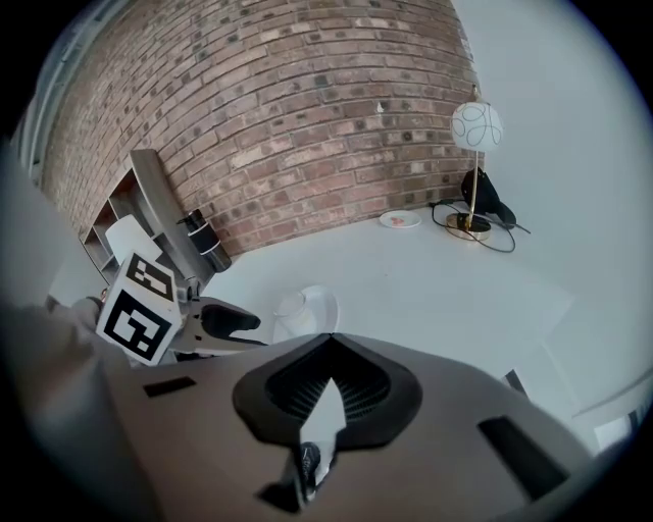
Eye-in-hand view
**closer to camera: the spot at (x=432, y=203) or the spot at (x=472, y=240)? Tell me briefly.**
The spot at (x=472, y=240).

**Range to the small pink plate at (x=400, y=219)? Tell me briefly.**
Maybe 52.6 centimetres.

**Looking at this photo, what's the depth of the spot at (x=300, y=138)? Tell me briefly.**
I'd estimate 41.7 centimetres.

